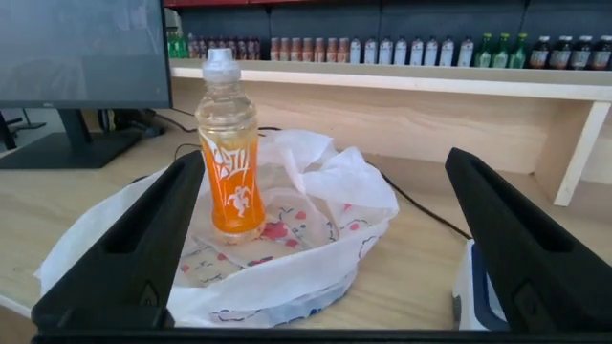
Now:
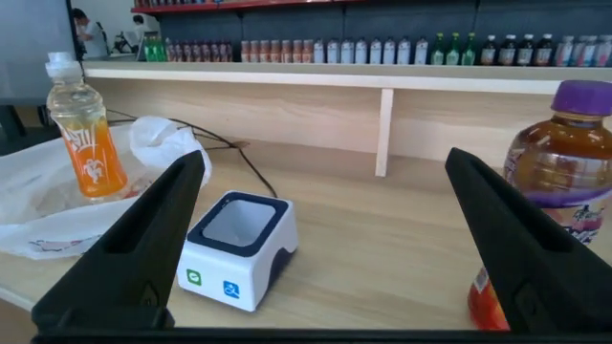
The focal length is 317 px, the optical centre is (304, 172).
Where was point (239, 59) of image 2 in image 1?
[268, 57]
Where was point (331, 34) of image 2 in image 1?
[366, 33]
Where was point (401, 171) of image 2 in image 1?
[582, 197]
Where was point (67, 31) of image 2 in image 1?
[157, 24]
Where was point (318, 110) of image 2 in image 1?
[458, 121]
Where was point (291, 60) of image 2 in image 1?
[324, 59]
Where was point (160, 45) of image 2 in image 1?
[181, 41]
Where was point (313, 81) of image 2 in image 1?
[496, 89]
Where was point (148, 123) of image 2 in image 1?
[302, 140]
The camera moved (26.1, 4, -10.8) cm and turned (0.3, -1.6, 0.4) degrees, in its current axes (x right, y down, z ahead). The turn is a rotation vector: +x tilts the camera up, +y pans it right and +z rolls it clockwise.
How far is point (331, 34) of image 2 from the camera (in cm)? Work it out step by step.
Same point in image 1: (366, 33)
Lens distortion: small
With the camera's turn undone = (366, 33) rotated by (-0.3, 1.6, -0.4) degrees = (374, 34)
Parallax in x = 374 − 331 = 43 px
Pixels from centre = 374 − 304 = 70 px
Depth = (focal length × move right − pixels from centre × move ahead) ÷ parallax = (317 × 26.1 − 70 × (-10.8)) ÷ 43 = (8273.7 − (-756)) ÷ 43 = 9029.7 ÷ 43 = 210.0 cm
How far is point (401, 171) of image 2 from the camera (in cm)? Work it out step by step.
Same point in image 1: (582, 197)
Lens distortion: small
With the camera's turn undone = (582, 197) rotated by (-0.3, 1.6, -0.4) degrees = (598, 197)
Parallax in x = 598 − 401 = 197 px
Pixels from centre = 598 − 304 = 294 px
Depth = (focal length × move right − pixels from centre × move ahead) ÷ parallax = (317 × 26.1 − 294 × (-10.8)) ÷ 197 = (8273.7 − (-3175.2)) ÷ 197 = 11448.9 ÷ 197 = 58.1 cm
